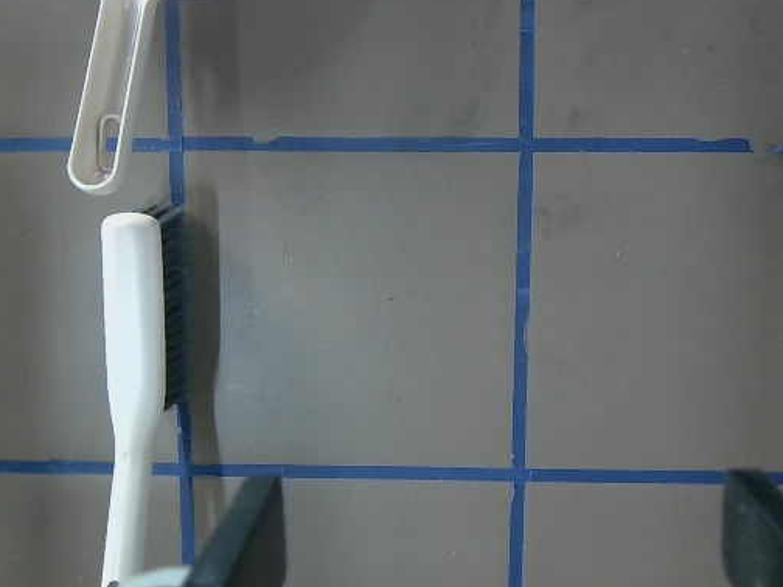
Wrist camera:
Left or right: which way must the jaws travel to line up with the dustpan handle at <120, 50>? Looks like left.
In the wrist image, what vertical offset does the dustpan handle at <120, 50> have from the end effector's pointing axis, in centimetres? Just 14.2cm up.
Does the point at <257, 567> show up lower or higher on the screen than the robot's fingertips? In the shot, the point at <257, 567> appears lower than the robot's fingertips.
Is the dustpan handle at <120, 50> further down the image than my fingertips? No.
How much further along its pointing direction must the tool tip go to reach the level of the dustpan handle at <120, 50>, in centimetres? Around 30.4cm to go.
